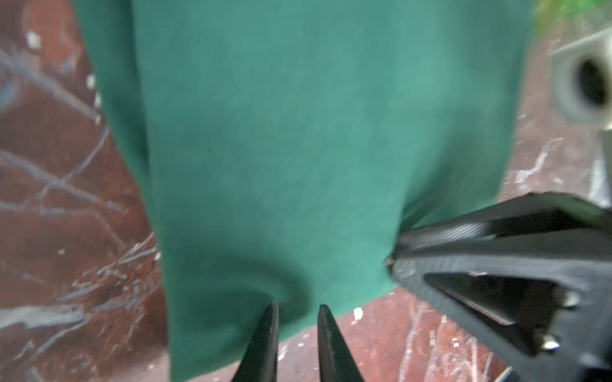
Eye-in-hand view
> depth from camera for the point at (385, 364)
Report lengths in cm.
About 18.1 centimetres
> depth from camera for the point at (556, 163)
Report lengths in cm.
About 33.5 centimetres
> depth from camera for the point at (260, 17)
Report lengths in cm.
About 7.6 centimetres
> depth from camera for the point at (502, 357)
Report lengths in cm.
About 11.0 centimetres
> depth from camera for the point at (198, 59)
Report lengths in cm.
About 7.6 centimetres
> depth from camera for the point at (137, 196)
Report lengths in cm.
About 8.5 centimetres
